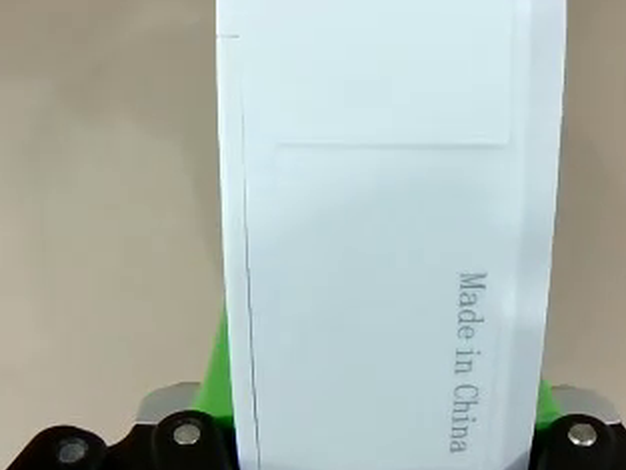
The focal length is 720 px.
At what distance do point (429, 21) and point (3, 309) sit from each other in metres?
0.189

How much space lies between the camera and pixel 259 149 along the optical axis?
0.089 meters

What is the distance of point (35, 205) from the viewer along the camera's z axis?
0.693 ft

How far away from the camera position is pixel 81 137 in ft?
0.665

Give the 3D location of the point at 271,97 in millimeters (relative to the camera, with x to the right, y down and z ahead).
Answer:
(-5, -17, 87)

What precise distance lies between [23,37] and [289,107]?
143 mm

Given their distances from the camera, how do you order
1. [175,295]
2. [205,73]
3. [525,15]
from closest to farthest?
[525,15], [205,73], [175,295]

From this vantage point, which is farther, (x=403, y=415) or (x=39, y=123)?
(x=39, y=123)

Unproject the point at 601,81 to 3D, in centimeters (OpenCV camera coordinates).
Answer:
(7.7, -4.0, 18.0)

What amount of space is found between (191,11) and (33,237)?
0.086m

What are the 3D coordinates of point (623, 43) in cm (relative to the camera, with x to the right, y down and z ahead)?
(8.3, -5.0, 17.6)

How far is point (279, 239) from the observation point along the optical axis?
0.093 meters

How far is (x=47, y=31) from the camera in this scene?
0.638 ft

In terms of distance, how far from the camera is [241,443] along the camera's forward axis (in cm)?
10.2

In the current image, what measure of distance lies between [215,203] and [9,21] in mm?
82

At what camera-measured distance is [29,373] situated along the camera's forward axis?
0.230m

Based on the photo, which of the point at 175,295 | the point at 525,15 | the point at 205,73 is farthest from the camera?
the point at 175,295

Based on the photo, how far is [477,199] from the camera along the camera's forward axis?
0.090 metres

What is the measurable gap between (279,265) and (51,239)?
142 mm

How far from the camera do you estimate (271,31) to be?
8.5 centimetres

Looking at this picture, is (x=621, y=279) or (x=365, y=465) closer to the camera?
(x=365, y=465)

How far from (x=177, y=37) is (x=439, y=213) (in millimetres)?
124

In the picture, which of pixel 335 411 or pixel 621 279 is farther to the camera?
pixel 621 279
